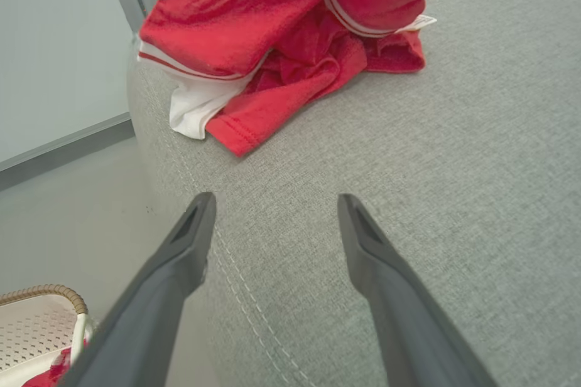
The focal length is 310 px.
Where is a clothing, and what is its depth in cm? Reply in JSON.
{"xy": [348, 2], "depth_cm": 17.5}
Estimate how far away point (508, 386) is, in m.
0.109
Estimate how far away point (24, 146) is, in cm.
65.9
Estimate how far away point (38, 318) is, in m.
0.392
